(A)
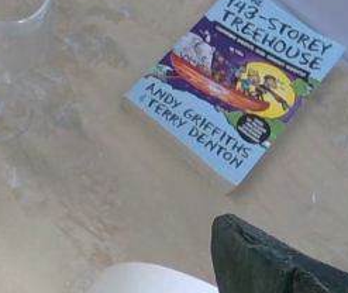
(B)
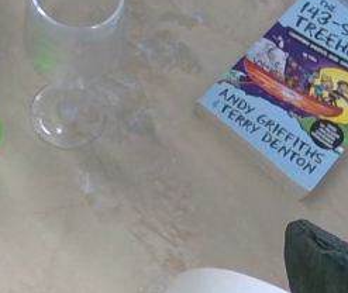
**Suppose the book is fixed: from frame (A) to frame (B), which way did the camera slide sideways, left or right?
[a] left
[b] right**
a

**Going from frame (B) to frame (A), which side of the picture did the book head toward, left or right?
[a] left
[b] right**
a

